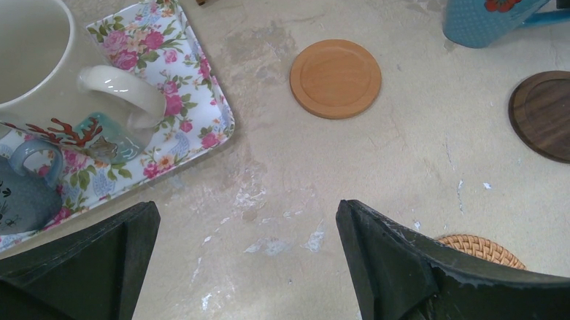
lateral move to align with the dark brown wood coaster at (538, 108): 25.5 centimeters right
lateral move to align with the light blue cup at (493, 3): 19.2 centimeters right
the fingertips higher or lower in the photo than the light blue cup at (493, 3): lower
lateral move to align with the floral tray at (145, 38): 13.1 centimeters left
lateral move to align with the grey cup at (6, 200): 19.1 centimeters left
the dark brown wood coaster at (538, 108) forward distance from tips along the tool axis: 13.9 centimeters
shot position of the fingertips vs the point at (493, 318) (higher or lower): higher
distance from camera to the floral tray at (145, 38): 36.2 centimeters
